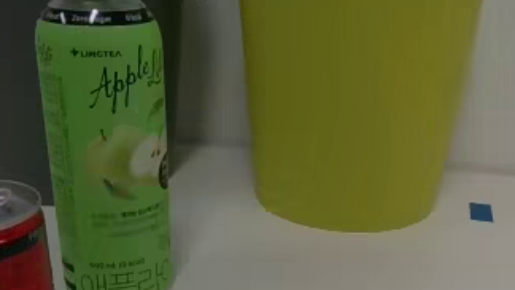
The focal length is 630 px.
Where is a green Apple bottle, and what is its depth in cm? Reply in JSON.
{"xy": [102, 69], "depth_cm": 30.5}
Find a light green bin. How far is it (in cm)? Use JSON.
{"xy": [356, 50], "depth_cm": 42.0}
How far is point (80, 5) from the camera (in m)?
0.30
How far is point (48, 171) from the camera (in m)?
0.47
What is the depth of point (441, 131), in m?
0.49
